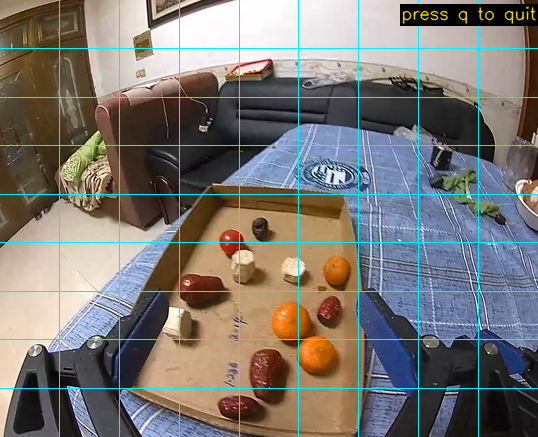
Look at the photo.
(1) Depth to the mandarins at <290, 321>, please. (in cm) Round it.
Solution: Around 20 cm
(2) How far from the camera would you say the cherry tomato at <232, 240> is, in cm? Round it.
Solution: Around 29 cm
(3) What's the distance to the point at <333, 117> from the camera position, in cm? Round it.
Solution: Around 131 cm
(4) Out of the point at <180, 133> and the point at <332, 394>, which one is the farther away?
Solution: The point at <180, 133>
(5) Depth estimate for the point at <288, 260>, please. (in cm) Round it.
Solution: Around 27 cm
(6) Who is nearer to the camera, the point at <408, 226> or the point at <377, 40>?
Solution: The point at <408, 226>
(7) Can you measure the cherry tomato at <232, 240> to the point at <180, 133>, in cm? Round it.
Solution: Around 148 cm
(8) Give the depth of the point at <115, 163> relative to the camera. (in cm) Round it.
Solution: Around 127 cm
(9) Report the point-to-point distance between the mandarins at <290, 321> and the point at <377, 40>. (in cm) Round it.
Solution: Around 169 cm
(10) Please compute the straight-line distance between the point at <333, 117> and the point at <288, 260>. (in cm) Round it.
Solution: Around 127 cm
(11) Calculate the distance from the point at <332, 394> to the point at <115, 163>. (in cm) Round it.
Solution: Around 158 cm
